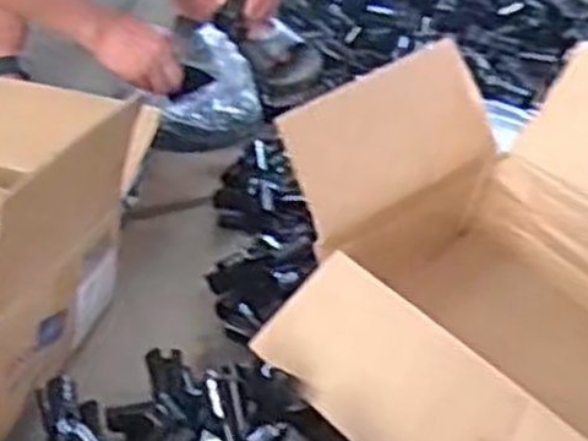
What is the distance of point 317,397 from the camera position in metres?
0.905

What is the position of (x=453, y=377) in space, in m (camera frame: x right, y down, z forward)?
(0.134, 0.139, 0.908)

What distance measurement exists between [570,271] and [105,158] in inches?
21.27

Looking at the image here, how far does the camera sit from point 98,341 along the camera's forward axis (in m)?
1.030

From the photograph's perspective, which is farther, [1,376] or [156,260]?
[156,260]

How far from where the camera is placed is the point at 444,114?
42.32 inches

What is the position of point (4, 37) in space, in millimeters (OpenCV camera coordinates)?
(-424, -271, 1339)

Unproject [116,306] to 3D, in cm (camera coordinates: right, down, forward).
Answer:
(-20.3, 9.9, 107.5)

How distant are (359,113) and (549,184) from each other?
26.5 cm

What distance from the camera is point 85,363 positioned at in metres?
1.008

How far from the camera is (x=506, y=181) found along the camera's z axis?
45.32 inches

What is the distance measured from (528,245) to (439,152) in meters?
0.164

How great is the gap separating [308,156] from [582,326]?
379mm

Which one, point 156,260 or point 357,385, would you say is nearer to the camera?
point 357,385

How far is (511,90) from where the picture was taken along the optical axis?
156.1cm

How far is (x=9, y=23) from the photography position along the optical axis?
52.41 inches

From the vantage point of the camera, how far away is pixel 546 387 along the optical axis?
111.3 centimetres

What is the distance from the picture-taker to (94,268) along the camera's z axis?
978mm

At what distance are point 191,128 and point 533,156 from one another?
1.444 ft
